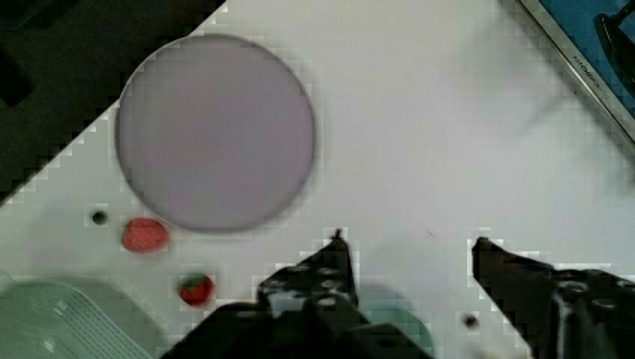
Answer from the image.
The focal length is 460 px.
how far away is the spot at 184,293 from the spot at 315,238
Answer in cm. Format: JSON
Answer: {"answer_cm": 16.4}
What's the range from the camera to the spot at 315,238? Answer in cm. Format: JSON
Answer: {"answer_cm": 53.7}
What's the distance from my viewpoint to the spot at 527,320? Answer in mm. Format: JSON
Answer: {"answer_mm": 141}
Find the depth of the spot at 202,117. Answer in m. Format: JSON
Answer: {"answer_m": 0.525}
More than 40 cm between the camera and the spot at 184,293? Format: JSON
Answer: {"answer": true}
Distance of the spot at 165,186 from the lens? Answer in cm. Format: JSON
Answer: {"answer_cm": 52.5}
